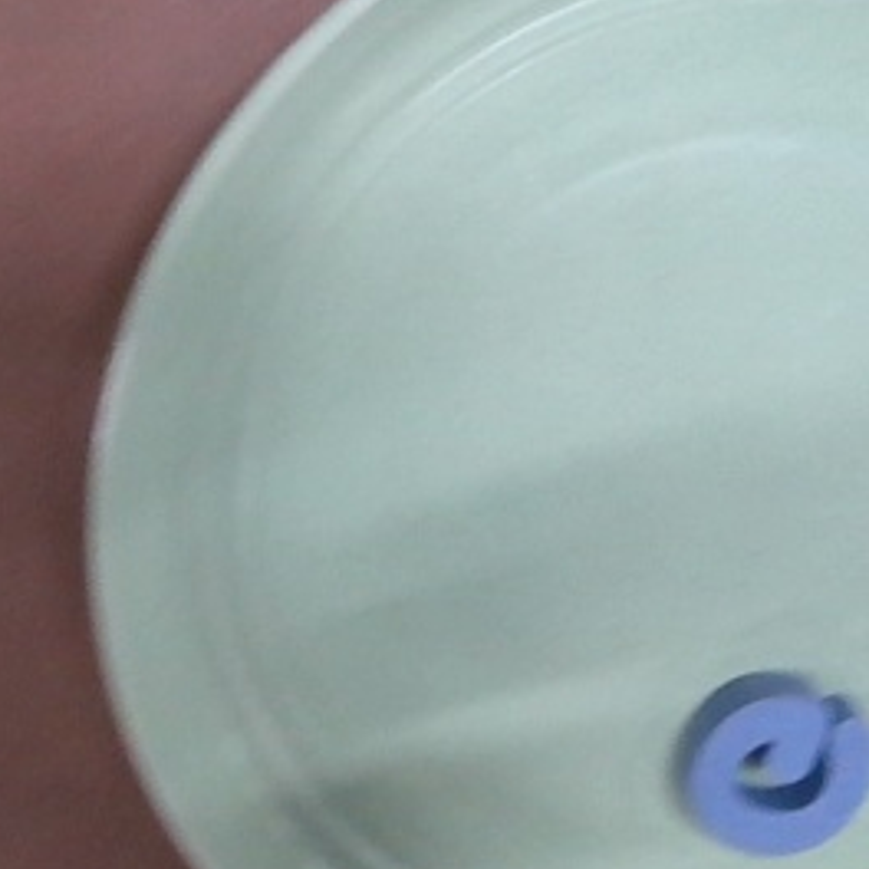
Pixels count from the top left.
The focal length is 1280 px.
Input: Not the length, the width: how wide is the blue letter?
Output: Roughly 3.2cm
Input: Guess how far the green plate is from the lens.
Output: Roughly 19.9cm
Input: Report the depth value at the blue letter.
Output: Roughly 21.2cm
